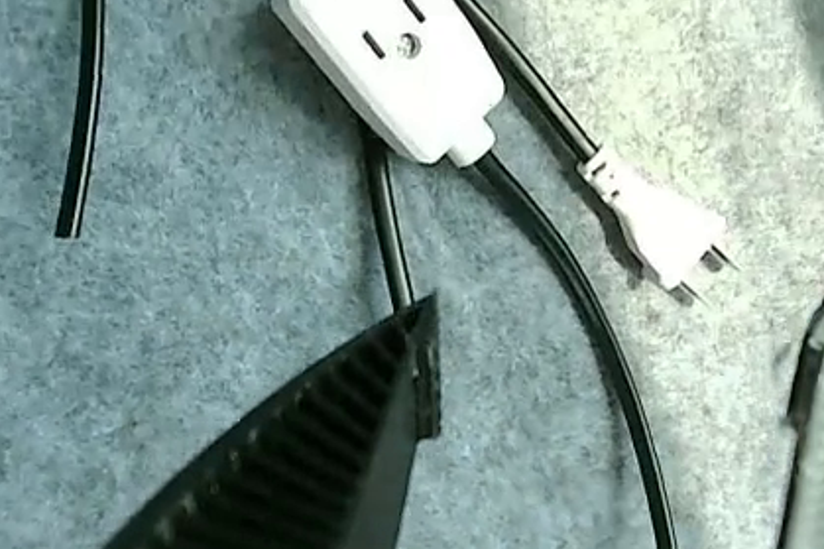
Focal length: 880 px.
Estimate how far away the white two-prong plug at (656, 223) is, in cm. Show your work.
True size: about 4.0 cm
Opposite edges: (583, 163), (700, 259)
Apparent size = sqrt((700 - 583)^2 + (259 - 163)^2) = 151 px
Depth = focal length * true size / apparent size = 880 * 4.0 / 151 = 23.3 cm
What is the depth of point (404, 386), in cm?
11.4
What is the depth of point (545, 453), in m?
0.237
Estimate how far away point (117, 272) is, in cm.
20.5
